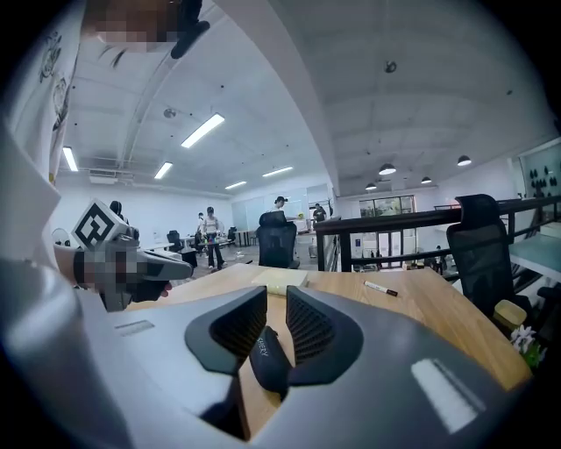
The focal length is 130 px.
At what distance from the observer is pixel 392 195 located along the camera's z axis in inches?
194.56

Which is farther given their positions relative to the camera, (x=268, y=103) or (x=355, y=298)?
(x=268, y=103)

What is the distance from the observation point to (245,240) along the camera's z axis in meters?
5.506

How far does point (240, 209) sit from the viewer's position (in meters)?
5.933

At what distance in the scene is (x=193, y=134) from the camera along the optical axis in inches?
76.64

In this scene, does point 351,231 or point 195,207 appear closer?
point 351,231

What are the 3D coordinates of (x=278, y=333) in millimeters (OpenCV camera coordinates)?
(-3, 295, 284)

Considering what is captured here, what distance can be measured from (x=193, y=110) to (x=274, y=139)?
7.783 ft

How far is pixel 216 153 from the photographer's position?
3.806 m

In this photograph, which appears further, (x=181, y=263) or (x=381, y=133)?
(x=381, y=133)

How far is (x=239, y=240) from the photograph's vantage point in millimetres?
5509

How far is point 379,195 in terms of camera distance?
5306mm

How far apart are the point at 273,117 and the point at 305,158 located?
2.207m

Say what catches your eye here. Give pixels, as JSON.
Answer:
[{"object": "case", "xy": [268, 358]}]

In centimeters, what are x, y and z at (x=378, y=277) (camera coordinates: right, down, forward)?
(43.6, 24.9, 47.5)

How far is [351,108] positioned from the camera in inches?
91.03

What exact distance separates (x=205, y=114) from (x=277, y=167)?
3316mm

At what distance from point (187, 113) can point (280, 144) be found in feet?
9.107
